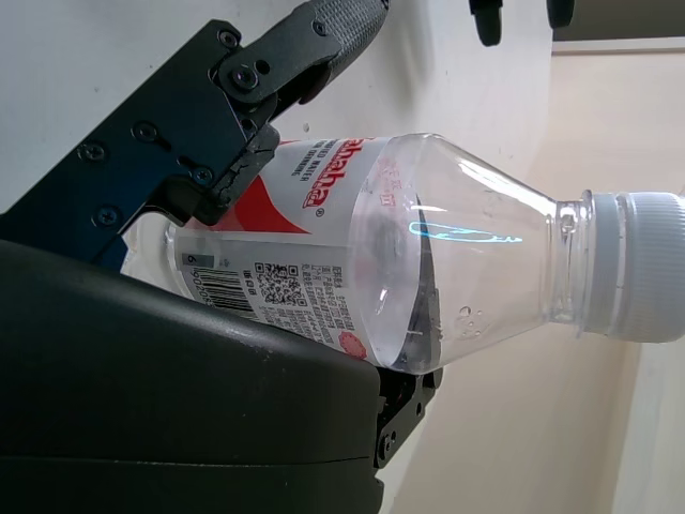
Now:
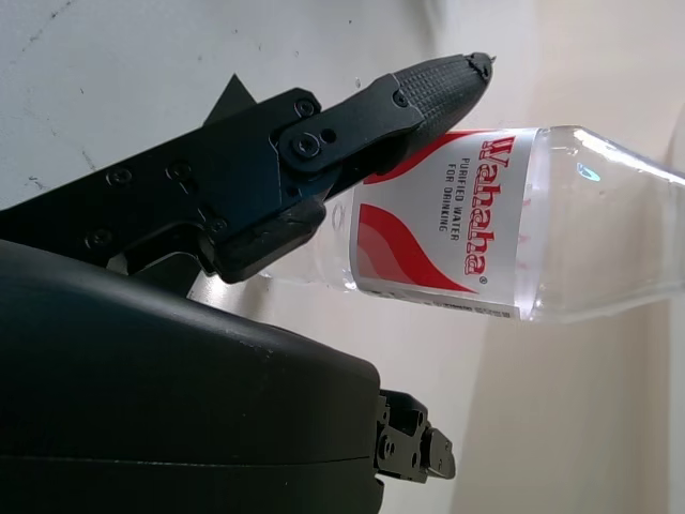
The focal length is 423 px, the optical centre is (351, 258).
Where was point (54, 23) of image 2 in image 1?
out of view
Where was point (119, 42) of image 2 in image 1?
out of view
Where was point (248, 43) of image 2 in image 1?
hidden
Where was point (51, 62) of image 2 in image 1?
out of view
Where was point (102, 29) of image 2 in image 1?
out of view
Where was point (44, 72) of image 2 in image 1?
out of view
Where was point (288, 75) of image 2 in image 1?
hidden
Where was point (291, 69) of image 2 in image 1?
hidden
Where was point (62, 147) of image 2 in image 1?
out of view
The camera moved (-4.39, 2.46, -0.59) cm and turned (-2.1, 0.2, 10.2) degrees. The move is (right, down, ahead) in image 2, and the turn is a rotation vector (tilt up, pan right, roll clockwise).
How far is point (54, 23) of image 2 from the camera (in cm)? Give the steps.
In image 1: out of view, so can't triangulate
Depth ≈ 10.8 cm
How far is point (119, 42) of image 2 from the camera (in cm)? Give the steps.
In image 1: out of view, so can't triangulate
Depth ≈ 12.2 cm
